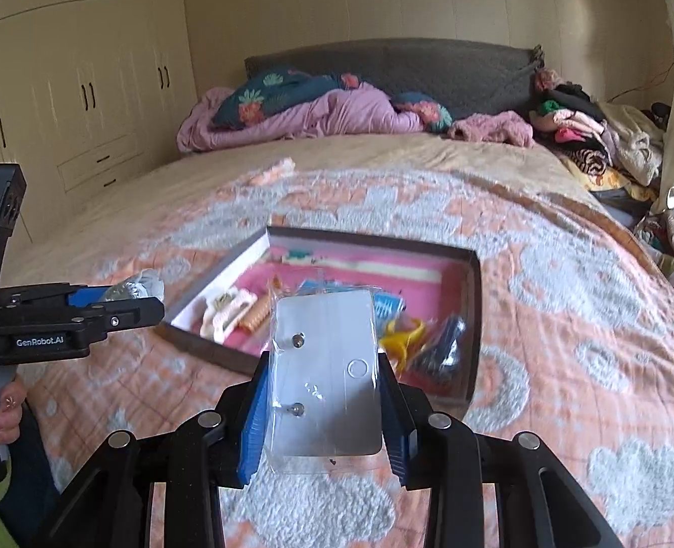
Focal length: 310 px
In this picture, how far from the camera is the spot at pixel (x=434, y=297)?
Seen from the camera, the spot at pixel (x=434, y=297) lies at a depth of 13.6 inches.
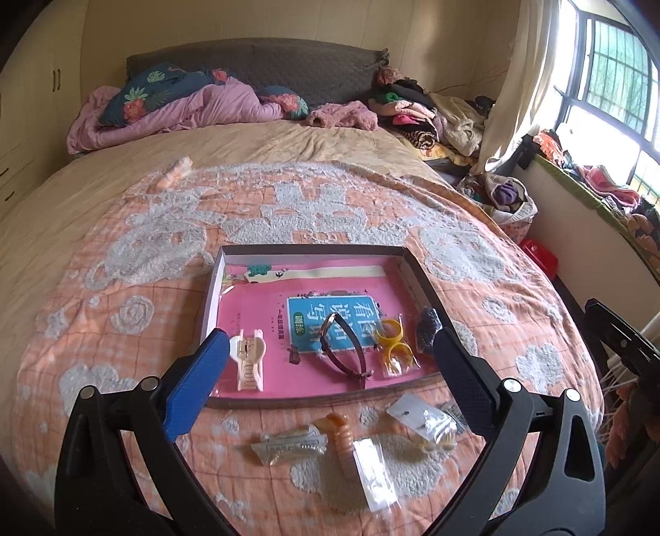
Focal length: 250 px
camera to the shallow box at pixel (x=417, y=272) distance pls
The shallow box at pixel (x=417, y=272) lies at roughly 15.3 inches from the camera.
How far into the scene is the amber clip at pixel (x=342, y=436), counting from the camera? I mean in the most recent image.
From the look of it, the amber clip at pixel (x=342, y=436) is 8.1 inches from the camera.
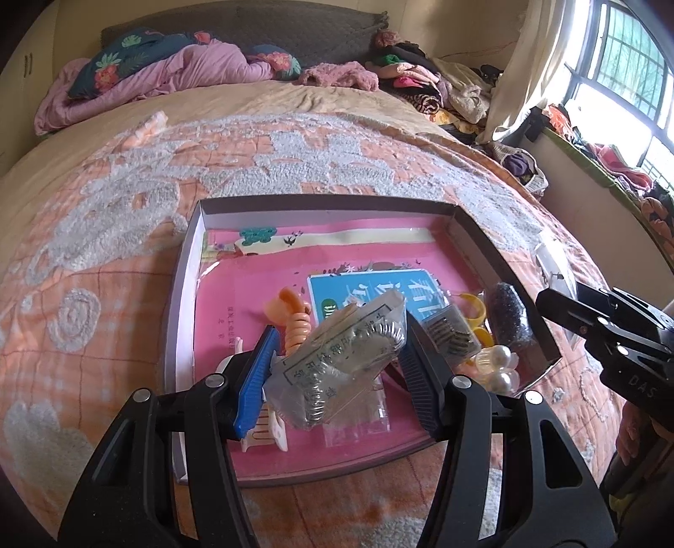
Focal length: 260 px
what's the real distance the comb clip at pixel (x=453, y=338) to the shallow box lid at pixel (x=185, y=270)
The Euclidean distance from the comb clip at pixel (x=453, y=338) to the shallow box lid at pixel (x=185, y=270) measures 8.0 inches.
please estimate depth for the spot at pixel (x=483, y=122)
The spot at pixel (x=483, y=122) is at a depth of 51.2 inches.
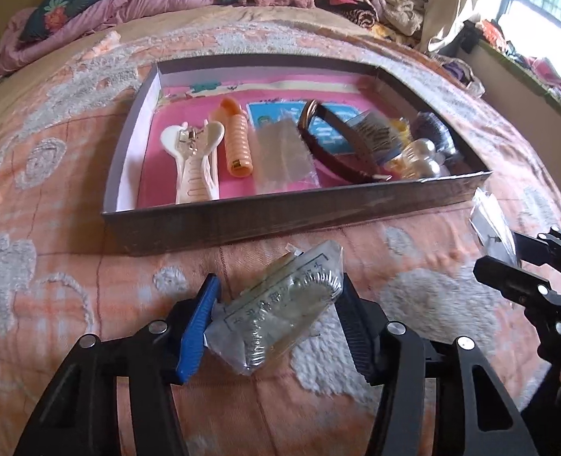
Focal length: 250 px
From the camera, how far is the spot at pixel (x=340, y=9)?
The estimated depth of the spot at pixel (x=340, y=9) from the camera is 42.2 inches.
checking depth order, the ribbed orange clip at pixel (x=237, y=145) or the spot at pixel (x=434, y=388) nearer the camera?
Of the ribbed orange clip at pixel (x=237, y=145) and the spot at pixel (x=434, y=388), the lower depth value goes to the spot at pixel (x=434, y=388).
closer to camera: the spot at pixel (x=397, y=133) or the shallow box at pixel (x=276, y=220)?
Between the spot at pixel (x=397, y=133) and the shallow box at pixel (x=276, y=220), the lens is nearest to the shallow box at pixel (x=276, y=220).
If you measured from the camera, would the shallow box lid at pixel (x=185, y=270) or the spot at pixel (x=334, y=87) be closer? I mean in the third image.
Of the shallow box lid at pixel (x=185, y=270) and the spot at pixel (x=334, y=87), the shallower in depth is the shallow box lid at pixel (x=185, y=270).
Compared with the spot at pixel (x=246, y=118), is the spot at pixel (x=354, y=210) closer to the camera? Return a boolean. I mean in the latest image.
true
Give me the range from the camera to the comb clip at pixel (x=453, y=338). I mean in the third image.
In camera coordinates, the comb clip at pixel (x=453, y=338) has a depth of 6.7 inches.
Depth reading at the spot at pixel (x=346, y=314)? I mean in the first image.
The estimated depth of the spot at pixel (x=346, y=314) from the camera is 4.7 inches.
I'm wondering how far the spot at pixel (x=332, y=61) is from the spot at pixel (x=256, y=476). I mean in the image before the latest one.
The real-world distance between the spot at pixel (x=256, y=476) and the spot at pixel (x=332, y=61) is approximately 78.8 inches.
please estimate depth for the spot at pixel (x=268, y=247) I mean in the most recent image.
The camera sees the spot at pixel (x=268, y=247) at a depth of 5.6 inches.
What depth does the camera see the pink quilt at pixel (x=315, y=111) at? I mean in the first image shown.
The range from the camera to the pink quilt at pixel (x=315, y=111) is 54.9 inches.
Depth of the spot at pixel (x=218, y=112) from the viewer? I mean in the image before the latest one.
The spot at pixel (x=218, y=112) lies at roughly 22.2 inches from the camera.
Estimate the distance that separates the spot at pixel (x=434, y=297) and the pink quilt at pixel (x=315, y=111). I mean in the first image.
The direct distance between the spot at pixel (x=434, y=297) and the pink quilt at pixel (x=315, y=111) works out to 53.7 inches.
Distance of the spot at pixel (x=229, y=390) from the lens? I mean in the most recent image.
The estimated depth of the spot at pixel (x=229, y=390) from the camera is 3.9 inches.
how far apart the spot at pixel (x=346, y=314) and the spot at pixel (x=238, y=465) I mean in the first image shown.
The spot at pixel (x=346, y=314) and the spot at pixel (x=238, y=465) are 2.8 inches apart.
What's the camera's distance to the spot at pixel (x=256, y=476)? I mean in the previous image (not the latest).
From where the picture was taken, the spot at pixel (x=256, y=476) is about 4.3 inches away.
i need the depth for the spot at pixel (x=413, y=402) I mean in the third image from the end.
The image puts the spot at pixel (x=413, y=402) at a depth of 9.5 inches.
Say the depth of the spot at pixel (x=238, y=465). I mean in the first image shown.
From where the picture was taken, the spot at pixel (x=238, y=465) is about 2.4 inches away.
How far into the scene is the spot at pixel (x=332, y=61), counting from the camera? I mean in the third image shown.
The spot at pixel (x=332, y=61) appears at a camera distance of 54.2 inches.
